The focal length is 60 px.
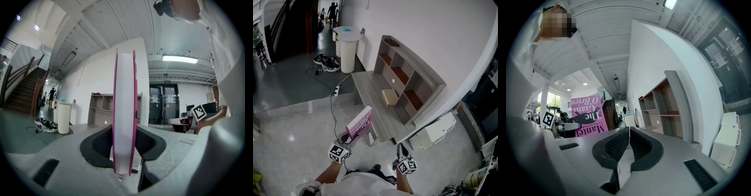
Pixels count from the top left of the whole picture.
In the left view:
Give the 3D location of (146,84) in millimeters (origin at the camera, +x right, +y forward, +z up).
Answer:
(344, 785, 173)

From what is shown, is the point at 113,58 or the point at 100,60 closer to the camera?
the point at 113,58

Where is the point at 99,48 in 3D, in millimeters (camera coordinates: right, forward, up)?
(-749, 1475, 1572)

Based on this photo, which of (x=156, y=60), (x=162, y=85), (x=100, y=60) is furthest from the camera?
(x=162, y=85)

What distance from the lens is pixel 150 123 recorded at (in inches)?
117.64

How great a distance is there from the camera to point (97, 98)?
1.062 m

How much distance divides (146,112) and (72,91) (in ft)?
7.628

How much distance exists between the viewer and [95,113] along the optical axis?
3.386ft

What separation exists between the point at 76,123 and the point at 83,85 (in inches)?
42.33

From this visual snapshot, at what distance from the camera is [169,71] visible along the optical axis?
203.4 cm

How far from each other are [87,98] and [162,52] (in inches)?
102.87

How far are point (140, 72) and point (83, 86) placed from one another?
1437 mm

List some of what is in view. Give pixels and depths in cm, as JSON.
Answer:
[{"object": "book", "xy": [125, 115], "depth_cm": 7.6}]

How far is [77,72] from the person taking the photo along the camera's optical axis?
6.075 feet

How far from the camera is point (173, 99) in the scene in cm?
273.4

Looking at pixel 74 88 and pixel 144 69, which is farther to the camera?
pixel 74 88

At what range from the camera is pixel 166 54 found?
3.603 feet

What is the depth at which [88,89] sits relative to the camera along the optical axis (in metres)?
1.277
